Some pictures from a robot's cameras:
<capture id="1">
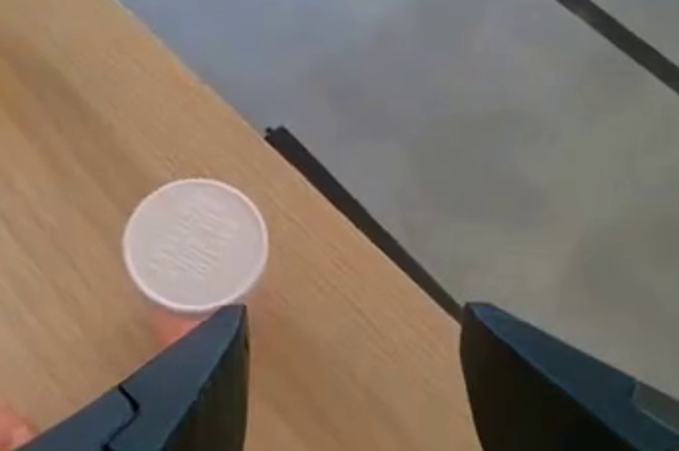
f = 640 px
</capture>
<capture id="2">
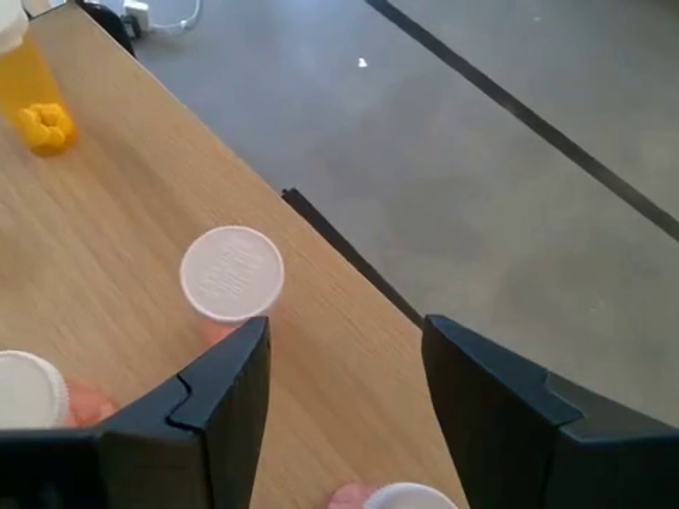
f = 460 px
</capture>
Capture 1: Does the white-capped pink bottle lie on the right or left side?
left

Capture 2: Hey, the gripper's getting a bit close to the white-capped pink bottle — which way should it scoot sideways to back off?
right

